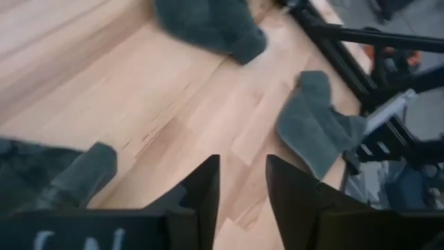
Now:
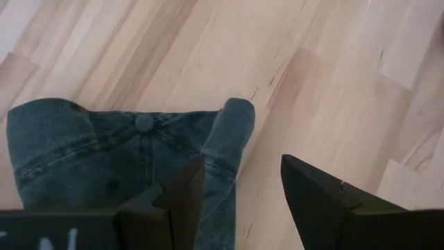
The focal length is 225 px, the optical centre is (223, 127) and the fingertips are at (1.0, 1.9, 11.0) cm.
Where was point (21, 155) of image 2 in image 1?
out of view
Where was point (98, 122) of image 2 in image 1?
out of view
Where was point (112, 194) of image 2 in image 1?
out of view
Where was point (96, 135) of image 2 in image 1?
out of view
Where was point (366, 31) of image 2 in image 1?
[226, 119]
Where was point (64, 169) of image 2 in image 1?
out of view
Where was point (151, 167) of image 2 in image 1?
out of view
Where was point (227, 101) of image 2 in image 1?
[94, 144]
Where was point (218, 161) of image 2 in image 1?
[62, 193]
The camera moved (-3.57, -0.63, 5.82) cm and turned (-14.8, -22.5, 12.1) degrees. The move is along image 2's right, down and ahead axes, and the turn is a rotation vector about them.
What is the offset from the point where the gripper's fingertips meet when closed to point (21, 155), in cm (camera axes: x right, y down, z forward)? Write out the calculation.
In image 1: out of view, so can't triangulate
Depth by eye: about 14.5 cm
Right of the camera: about -13.2 cm
Down from the camera: about 1.8 cm
From the fingertips = (right, down, depth) - fingertips = (-13.2, 1.8, 14.5) - (1.0, 1.9, 11.0) = (-14.2, -0.1, 3.5) cm
Between the fingers? no
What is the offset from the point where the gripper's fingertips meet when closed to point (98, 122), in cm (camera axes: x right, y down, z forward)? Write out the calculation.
In image 1: out of view, so can't triangulate
Depth by eye: about 18.7 cm
Right of the camera = (x - centre x) * depth / focal length = (98 - 223) * 18.7 / 225 = -10.4 cm
Down from the camera = (y - centre y) * depth / focal length = (122 - 127) * 18.7 / 225 = -0.4 cm
From the fingertips = (right, down, depth) - fingertips = (-10.4, -0.4, 18.7) - (1.0, 1.9, 11.0) = (-11.4, -2.3, 7.7) cm
Between the fingers? no
